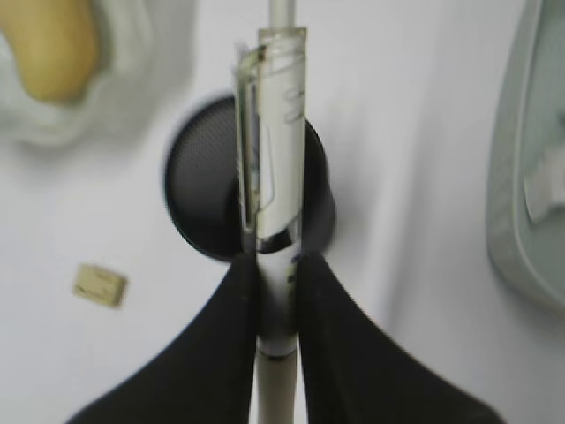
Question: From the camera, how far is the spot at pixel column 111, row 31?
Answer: It's 0.343m away.

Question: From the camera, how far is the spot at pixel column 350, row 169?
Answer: It's 0.289m away.

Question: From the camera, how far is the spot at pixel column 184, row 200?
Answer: It's 0.215m away.

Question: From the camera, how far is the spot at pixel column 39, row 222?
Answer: It's 0.327m away.

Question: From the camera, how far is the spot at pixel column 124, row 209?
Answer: It's 0.317m away.

